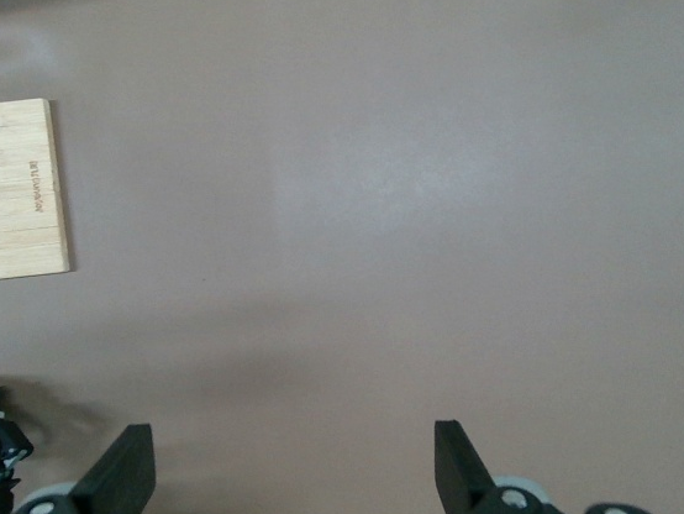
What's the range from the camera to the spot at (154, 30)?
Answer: 63.9 centimetres
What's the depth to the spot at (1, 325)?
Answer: 65.6 centimetres
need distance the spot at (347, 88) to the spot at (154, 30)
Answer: 27.6 centimetres
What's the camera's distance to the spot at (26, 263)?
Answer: 63.7 centimetres
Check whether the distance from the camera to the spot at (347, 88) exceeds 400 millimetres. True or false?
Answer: true
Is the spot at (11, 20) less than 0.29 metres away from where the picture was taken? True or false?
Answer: false
